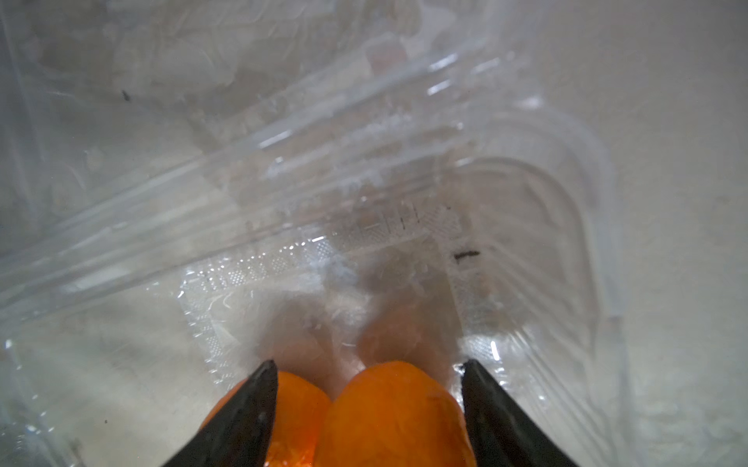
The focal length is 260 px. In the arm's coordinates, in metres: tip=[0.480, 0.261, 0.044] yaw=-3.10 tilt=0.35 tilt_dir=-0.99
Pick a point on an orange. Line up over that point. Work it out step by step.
Orange: pixel (302, 402)
Going straight down, the gripper lands at: (371, 381)
Offset right in the image ≈ -0.029 m
Offset up in the image ≈ -0.016 m
Image right, in the arm's axes = (cos(yaw), sin(yaw)) = (cos(-3.10), sin(-3.10)) = (-0.999, -0.042)
Image up, in the arm's axes = (-sin(yaw), cos(yaw)) = (0.042, -0.999)
Move = offset right · image right + offset up · image up = -0.029 · (-0.999, -0.042) + (-0.016) · (0.042, -0.999) = (0.028, 0.017) m
Goal = tip + move = (0.480, 0.261) + (0.028, 0.017) = (0.508, 0.278) m
Distance to move = √(0.028² + 0.017²) = 0.033 m
Lined up already (within 0.02 m)? 0.033 ≥ 0.02, so no
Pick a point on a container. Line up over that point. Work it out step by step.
Container: pixel (339, 216)
Going straight down, the gripper lands at: (371, 381)
Offset right in the image ≈ -0.018 m
Offset up in the image ≈ 0.054 m
Image right, in the arm's axes = (cos(yaw), sin(yaw)) = (cos(-3.10), sin(-3.10)) = (-0.999, -0.042)
Image up, in the arm's axes = (-sin(yaw), cos(yaw)) = (0.042, -0.999)
Move = offset right · image right + offset up · image up = -0.018 · (-0.999, -0.042) + 0.054 · (0.042, -0.999) = (0.020, -0.053) m
Goal = tip + move = (0.480, 0.261) + (0.020, -0.053) = (0.500, 0.208) m
Distance to move = √(0.020² + (-0.053)²) = 0.057 m
Lined up already (within 0.02 m)? 0.057 ≥ 0.02, so no
